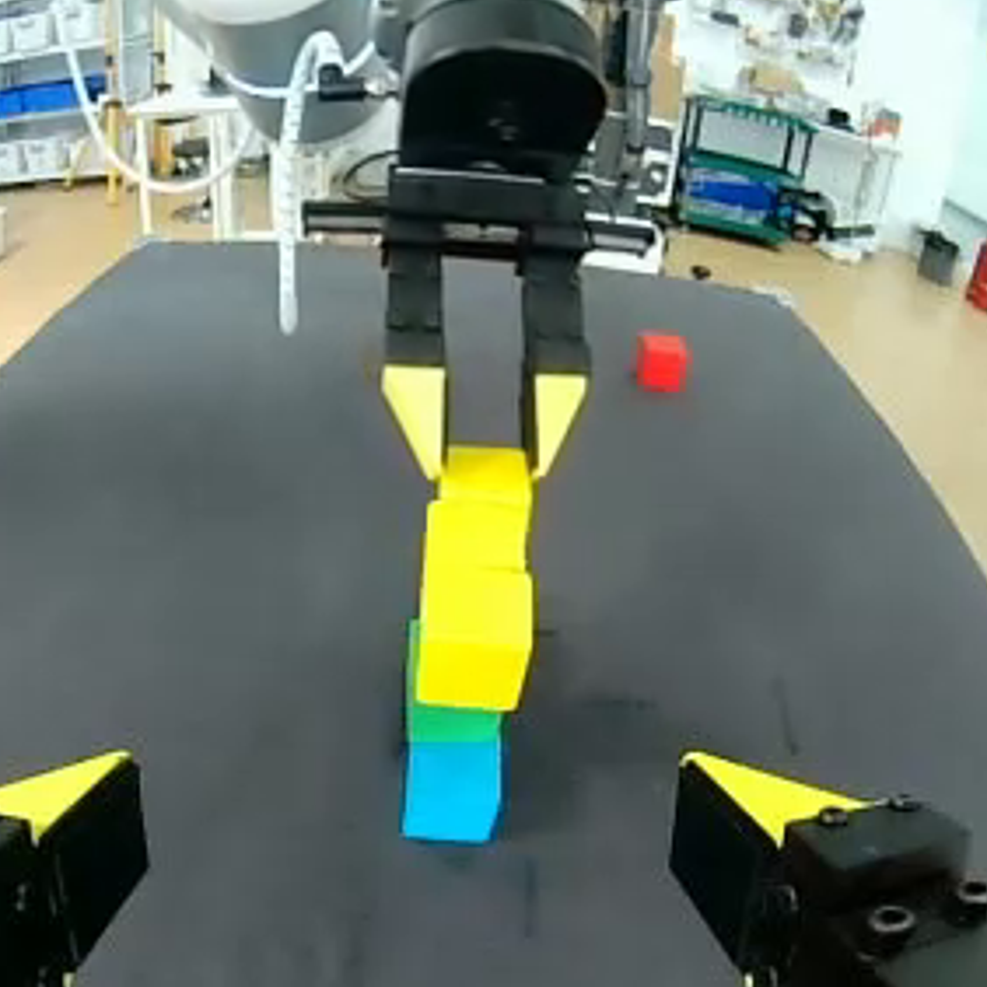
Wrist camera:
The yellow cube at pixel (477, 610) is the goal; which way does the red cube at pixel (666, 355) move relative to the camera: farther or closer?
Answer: closer
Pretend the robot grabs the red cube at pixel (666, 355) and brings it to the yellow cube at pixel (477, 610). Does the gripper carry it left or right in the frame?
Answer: left
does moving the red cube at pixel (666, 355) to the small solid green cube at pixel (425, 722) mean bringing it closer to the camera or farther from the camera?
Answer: closer
